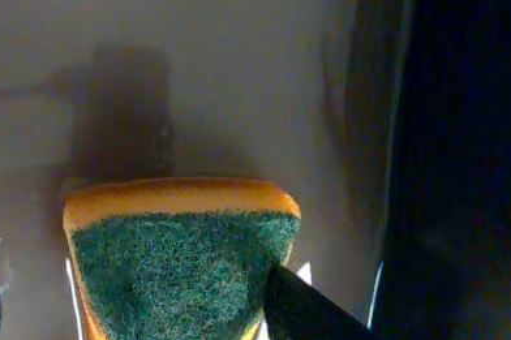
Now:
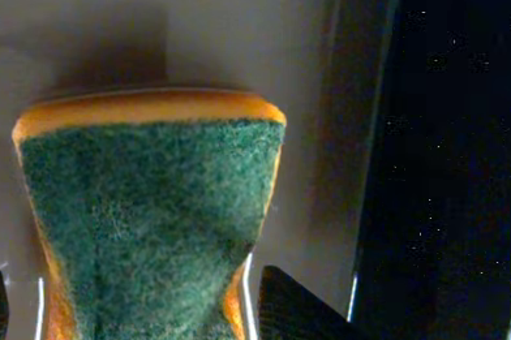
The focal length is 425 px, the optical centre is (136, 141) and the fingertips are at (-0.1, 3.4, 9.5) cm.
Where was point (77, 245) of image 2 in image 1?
[123, 319]
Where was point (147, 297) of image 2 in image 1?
out of view
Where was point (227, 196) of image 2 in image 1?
[251, 281]
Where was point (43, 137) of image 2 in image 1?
[92, 229]
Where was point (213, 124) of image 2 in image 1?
[240, 218]
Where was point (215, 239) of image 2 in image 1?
[240, 319]
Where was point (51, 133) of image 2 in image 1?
[98, 224]
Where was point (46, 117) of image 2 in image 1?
[91, 206]
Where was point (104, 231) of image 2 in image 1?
[143, 306]
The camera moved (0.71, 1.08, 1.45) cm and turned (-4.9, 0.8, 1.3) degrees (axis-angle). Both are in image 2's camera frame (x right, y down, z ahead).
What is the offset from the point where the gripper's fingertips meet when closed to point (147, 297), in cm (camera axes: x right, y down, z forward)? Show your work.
Match in image 1: out of view, so can't triangulate
Depth: about 9.0 cm
Right of the camera = (x - centre x) * depth / focal length = (147 - 136) * 9.0 / 425 = 0.2 cm
Down from the camera = (y - centre y) * depth / focal length = (297 - 141) * 9.0 / 425 = 3.3 cm
From the fingertips = (right, down, depth) - fingertips = (0.2, 3.3, 9.0) - (-0.1, 3.4, 9.5) = (0.3, -0.1, -0.5) cm
Between the fingers? yes
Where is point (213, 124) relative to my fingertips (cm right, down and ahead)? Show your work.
Match in image 1: (240, 218)
Lens distortion: small
Without the rotation = (240, 218) rotated by (4.9, -0.8, -1.3) degrees = (234, 178)
Parallax in y = 178 - 124 = 54 px
Pixels from centre = 178 - 141 = 37 px
Depth = (focal length * move down - pixels from centre * move ahead) / parallax = (425 * 1.08 - 37 * 1.45) / 54 = (459 - 53.65) / 54 = 405.35 / 54 = 7.5 cm
Right of the camera = (x - centre x) * depth / focal length = (213 - 136) * 7.5 / 425 = 1.4 cm
Down from the camera = (y - centre y) * depth / focal length = (124 - 141) * 7.5 / 425 = -0.3 cm
From the fingertips = (right, down, depth) - fingertips = (1.4, -0.3, 7.5) - (-0.1, 3.4, 9.5) = (1.5, -3.7, -2.0) cm
Between the fingers? no
